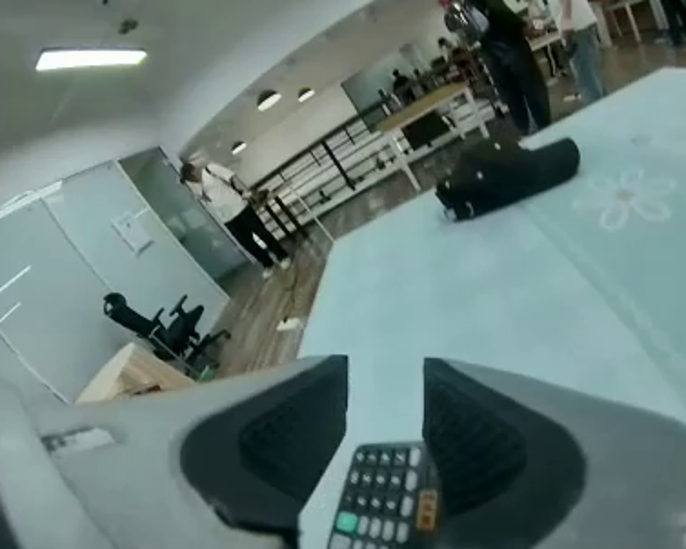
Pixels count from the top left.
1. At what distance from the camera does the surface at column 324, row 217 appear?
I'd estimate 391.1 centimeters.
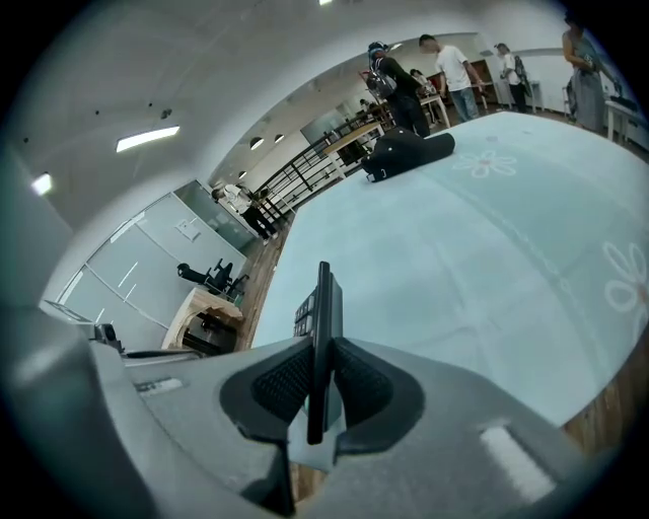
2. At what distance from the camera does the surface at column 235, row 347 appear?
I'd estimate 175.0 centimeters.
